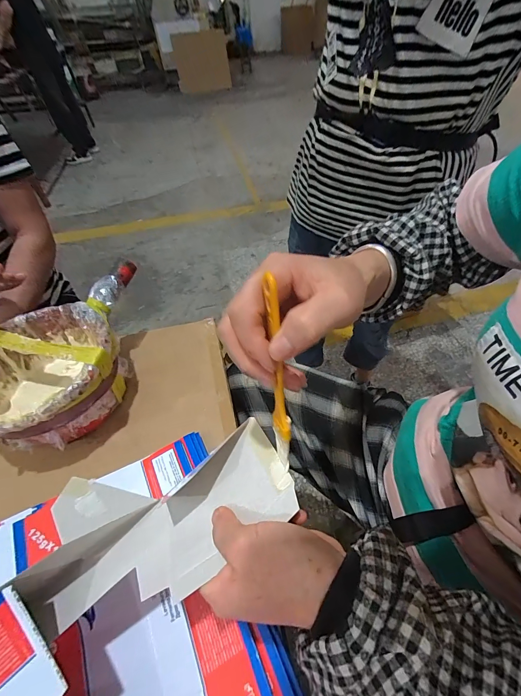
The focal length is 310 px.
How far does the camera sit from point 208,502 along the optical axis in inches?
9.72

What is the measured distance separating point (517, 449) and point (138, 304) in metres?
1.93

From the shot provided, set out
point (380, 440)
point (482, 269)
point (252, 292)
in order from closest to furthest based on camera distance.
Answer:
point (252, 292) < point (482, 269) < point (380, 440)

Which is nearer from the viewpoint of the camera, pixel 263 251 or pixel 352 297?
pixel 352 297

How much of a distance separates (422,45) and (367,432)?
508 millimetres

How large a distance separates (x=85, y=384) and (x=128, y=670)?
0.29 meters

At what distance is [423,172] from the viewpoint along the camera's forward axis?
0.52 meters

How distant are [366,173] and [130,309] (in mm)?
1570

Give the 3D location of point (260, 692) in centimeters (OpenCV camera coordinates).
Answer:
(0.0, 28.9, 23.2)

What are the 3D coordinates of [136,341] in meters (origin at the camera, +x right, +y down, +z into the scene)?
(-0.220, -0.008, 0.562)

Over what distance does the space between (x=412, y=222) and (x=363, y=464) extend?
29.7 centimetres

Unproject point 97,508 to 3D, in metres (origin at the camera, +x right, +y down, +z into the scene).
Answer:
(-0.137, 0.137, 0.256)

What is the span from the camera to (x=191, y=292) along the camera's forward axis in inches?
76.87

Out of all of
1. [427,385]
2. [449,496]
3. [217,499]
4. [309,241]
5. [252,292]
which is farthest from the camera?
[427,385]

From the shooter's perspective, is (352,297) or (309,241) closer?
(352,297)

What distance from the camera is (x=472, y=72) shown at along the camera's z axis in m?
0.43

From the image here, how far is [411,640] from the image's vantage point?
0.432 feet

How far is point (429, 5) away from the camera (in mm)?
390

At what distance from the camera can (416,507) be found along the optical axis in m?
0.29

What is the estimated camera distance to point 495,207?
0.25 metres

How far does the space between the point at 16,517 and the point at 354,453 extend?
42.2 centimetres

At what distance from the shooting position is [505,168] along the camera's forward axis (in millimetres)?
243
